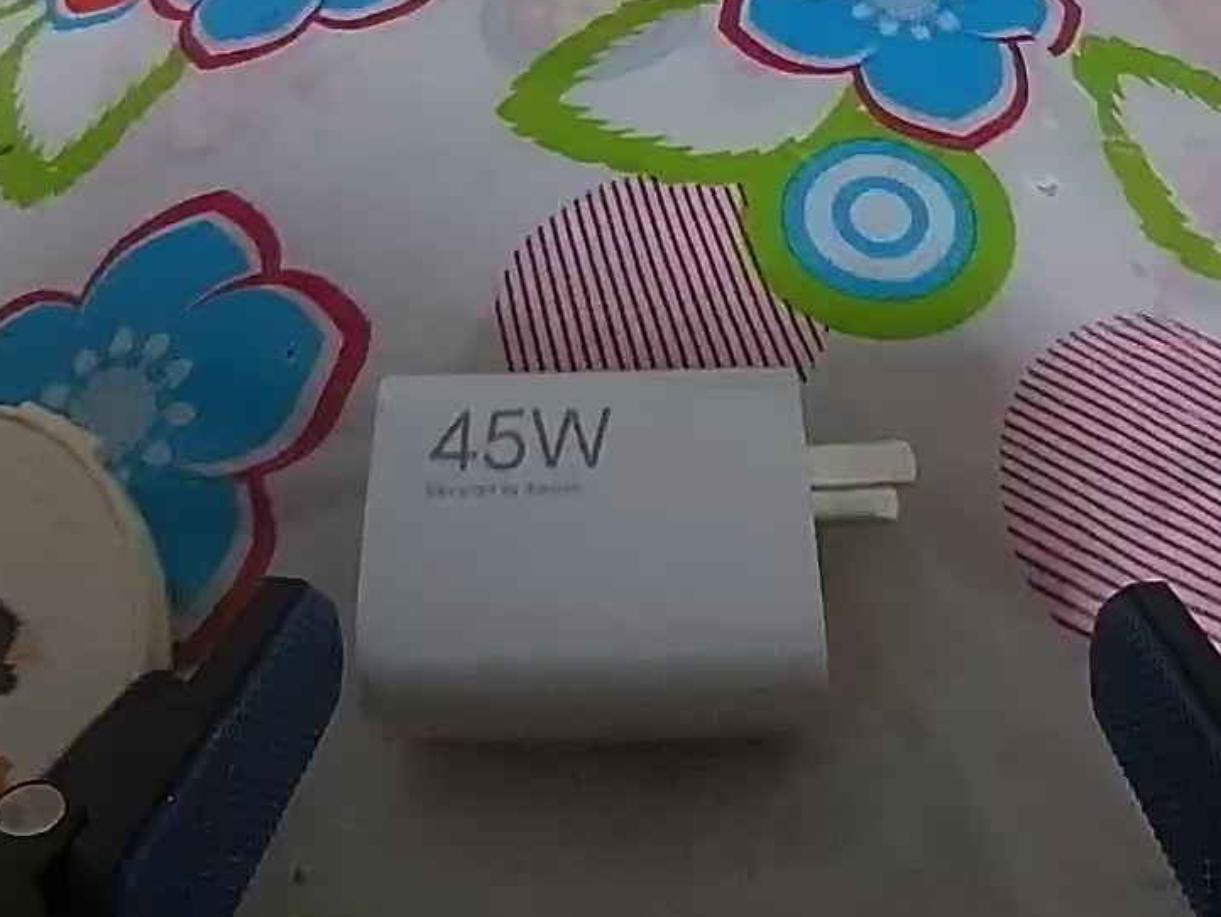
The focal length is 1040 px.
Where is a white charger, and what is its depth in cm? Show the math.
Location: (584, 555)
Endpoints: (362, 555), (815, 555)
Apparent size = 815 - 362 = 453 px
Physical size ~ 5.4 cm
Depth = focal length * physical size / apparent size = 1040 * 5.4 / 453 = 12.4 cm
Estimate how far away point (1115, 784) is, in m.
0.129
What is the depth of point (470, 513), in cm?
12.2
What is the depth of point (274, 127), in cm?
19.2
